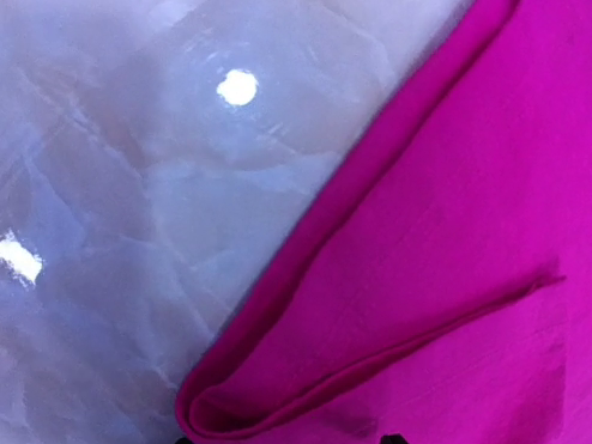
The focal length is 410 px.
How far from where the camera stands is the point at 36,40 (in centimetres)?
6.0

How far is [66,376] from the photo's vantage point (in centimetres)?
7.6

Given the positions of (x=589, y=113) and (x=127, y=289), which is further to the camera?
(x=589, y=113)

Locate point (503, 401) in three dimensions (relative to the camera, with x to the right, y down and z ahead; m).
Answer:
(0.069, 0.058, 0.117)

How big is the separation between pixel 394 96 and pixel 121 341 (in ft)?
0.250

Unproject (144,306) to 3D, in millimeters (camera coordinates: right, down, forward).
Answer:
(-30, 17, 78)

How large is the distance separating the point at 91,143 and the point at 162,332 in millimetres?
40

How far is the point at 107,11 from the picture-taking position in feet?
0.206

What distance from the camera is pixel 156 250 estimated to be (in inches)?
3.02

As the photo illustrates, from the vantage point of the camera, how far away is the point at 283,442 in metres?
0.090

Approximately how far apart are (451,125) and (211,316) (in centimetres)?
6.5

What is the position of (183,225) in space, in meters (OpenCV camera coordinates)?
(-0.021, 0.001, 0.077)

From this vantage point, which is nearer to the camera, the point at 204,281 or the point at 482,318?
the point at 204,281

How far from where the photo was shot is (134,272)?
3.00 inches

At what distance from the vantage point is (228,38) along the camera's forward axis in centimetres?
7.1

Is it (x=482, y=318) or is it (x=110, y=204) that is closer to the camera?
(x=110, y=204)

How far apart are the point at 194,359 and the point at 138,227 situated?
0.102 feet

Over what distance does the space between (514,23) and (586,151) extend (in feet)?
0.158

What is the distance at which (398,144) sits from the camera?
0.085 meters

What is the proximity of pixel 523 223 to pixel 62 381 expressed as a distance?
119mm

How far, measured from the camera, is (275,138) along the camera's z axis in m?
0.079
